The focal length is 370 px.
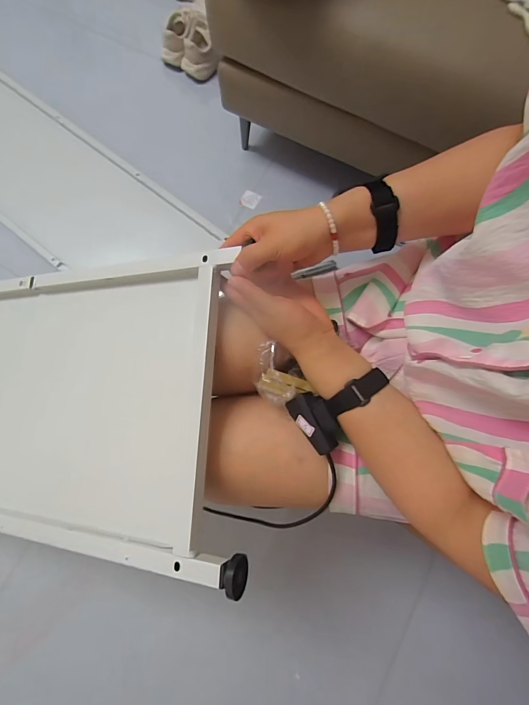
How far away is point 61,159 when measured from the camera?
995 millimetres

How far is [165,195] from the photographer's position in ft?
3.23

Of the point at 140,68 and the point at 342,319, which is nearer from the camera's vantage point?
the point at 342,319

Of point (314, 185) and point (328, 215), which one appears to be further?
point (314, 185)

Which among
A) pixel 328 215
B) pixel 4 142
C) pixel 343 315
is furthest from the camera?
pixel 4 142

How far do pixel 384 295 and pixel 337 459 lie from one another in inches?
8.41

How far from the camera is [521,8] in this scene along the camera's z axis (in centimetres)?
58.7

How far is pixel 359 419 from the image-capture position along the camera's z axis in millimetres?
386

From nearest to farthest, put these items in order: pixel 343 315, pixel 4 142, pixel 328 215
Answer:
pixel 328 215 < pixel 343 315 < pixel 4 142

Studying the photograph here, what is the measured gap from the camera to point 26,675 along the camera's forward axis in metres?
1.15

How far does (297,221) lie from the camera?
0.38m

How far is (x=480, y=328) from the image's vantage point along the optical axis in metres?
0.32

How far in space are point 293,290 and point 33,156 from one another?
992mm

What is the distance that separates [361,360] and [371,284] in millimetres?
111

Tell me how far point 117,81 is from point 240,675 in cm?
167.9

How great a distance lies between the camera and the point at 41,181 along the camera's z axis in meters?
0.99

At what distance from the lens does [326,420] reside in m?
0.40

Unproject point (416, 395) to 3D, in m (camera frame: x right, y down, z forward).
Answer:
(0.158, 0.044, 0.387)

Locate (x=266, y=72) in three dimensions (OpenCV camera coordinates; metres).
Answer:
(0.004, -0.592, 0.747)

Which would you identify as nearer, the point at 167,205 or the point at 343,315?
the point at 343,315

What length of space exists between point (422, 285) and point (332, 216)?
0.388 ft

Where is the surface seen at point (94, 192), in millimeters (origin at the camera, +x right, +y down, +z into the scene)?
(-476, -451, 1002)

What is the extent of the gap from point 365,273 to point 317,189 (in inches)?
25.07
